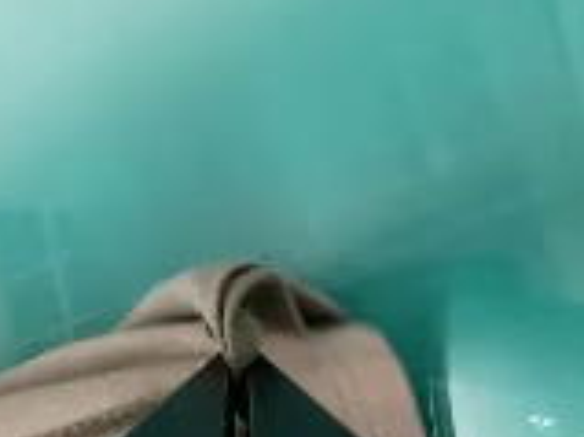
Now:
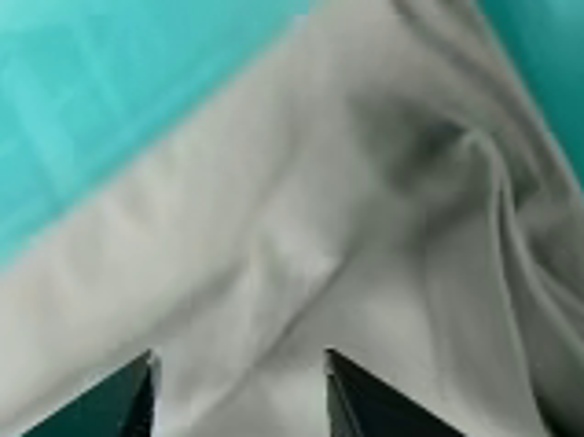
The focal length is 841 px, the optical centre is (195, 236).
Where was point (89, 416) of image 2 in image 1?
on the gripper
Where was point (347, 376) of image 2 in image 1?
on the gripper
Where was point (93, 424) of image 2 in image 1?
on the gripper
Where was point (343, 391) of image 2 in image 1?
on the gripper
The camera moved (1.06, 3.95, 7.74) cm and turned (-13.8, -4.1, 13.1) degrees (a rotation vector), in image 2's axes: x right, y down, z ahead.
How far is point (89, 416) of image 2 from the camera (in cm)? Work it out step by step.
In image 1: it moves with the camera, so can't triangulate
Depth by eye ≈ 13.2 cm
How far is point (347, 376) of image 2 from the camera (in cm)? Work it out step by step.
In image 1: it moves with the camera, so can't triangulate
Depth by eye ≈ 15.0 cm
